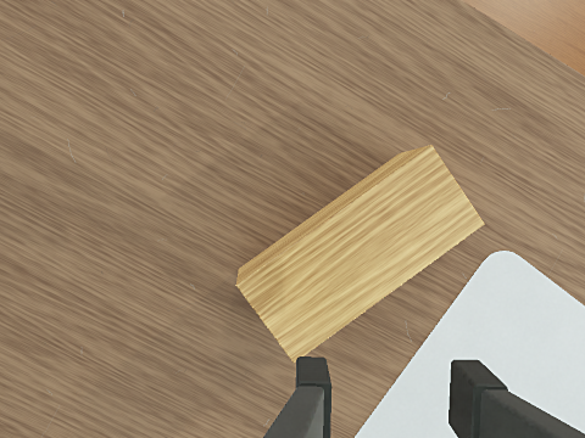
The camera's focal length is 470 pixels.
Approach-axis distance from fingertips to the block at (x=357, y=250), please. Tell me briefly.
Answer:
About 4.7 centimetres.
How far are the gripper fingertips from pixel (x=150, y=343)? Tell me briefly.
Answer:
The fingertips are 13.0 centimetres from pixel (x=150, y=343).
Please give the horizontal and the vertical move that line up the jaws with the block at (x=357, y=250). Tell me briefly.
Answer:
It needs 0.3 centimetres to the left and 3.9 centimetres up.
